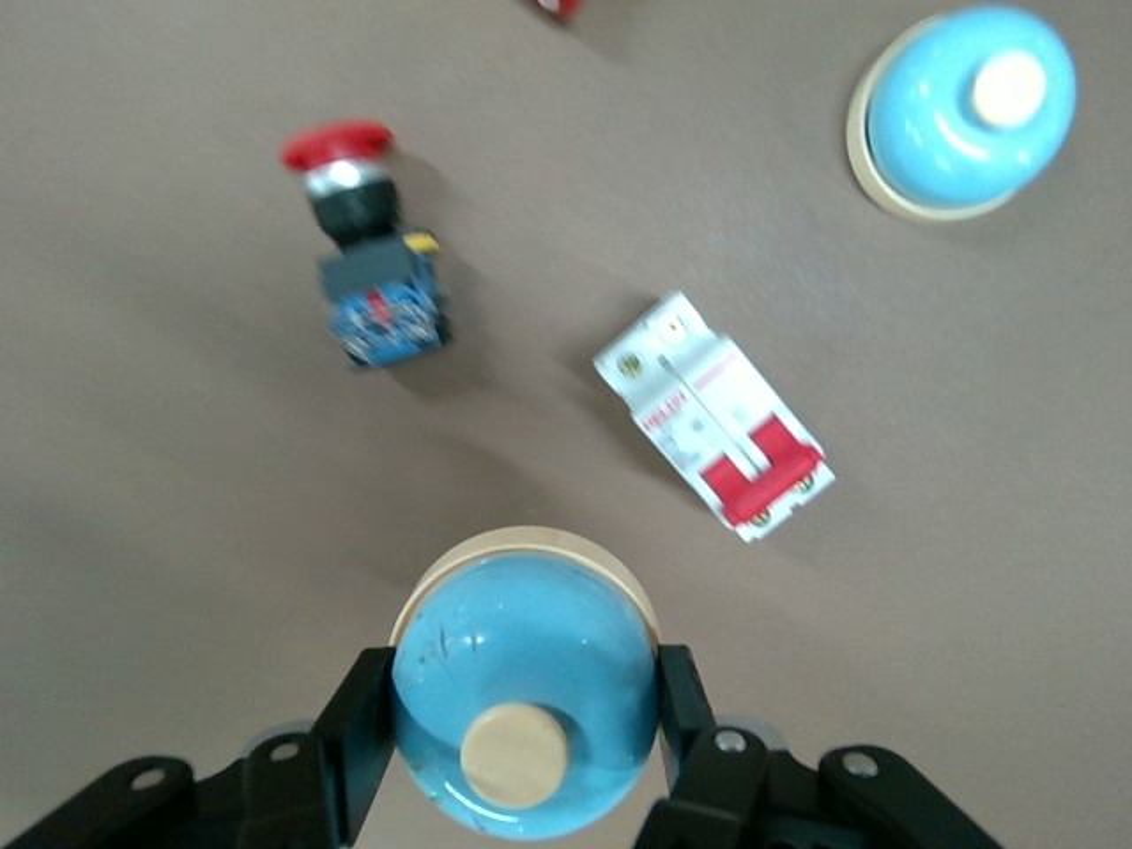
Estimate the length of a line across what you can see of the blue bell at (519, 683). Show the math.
Actual span ~ 5.4 cm
Edge pixels: (394, 687), (654, 679)
Apparent span = sqrt((654 - 394)**2 + (687 - 679)**2) = 260 px
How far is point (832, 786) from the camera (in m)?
0.102
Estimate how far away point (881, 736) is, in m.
0.273
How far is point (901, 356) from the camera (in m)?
0.248
